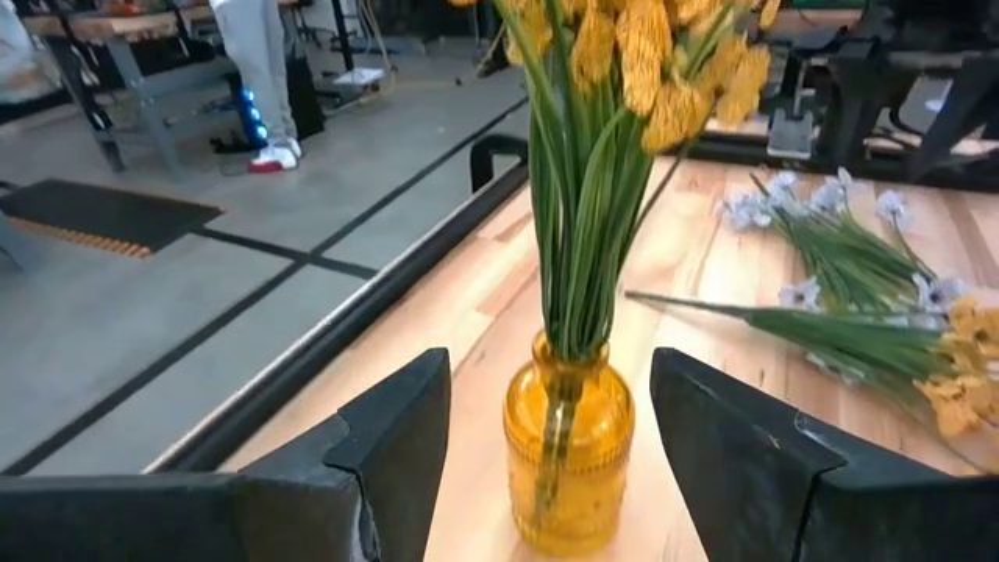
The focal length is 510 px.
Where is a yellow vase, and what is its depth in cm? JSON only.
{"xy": [567, 405], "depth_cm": 22.8}
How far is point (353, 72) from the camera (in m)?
4.256
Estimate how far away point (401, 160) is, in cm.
308.0
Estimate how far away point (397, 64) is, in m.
4.824
